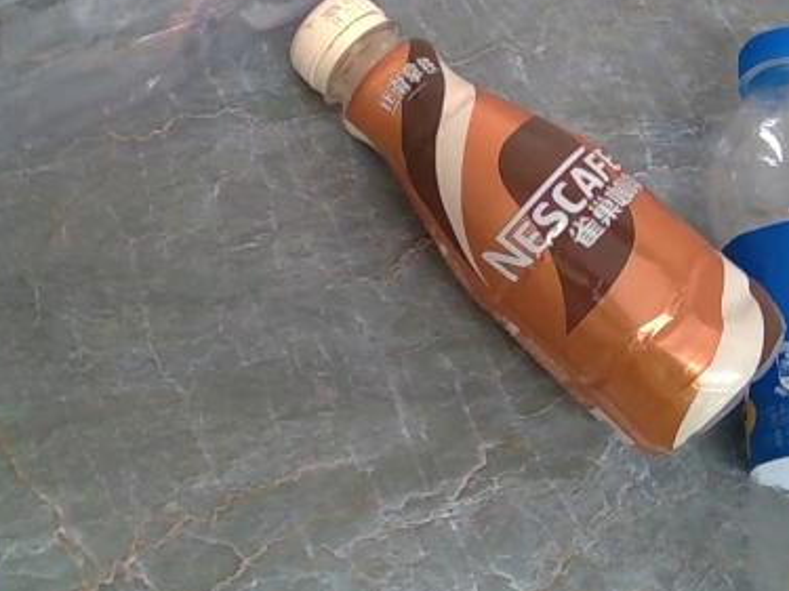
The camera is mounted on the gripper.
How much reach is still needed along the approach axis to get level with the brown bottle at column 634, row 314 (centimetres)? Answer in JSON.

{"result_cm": 11.4}

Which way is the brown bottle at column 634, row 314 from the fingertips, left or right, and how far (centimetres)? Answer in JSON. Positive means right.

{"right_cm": 6.3}

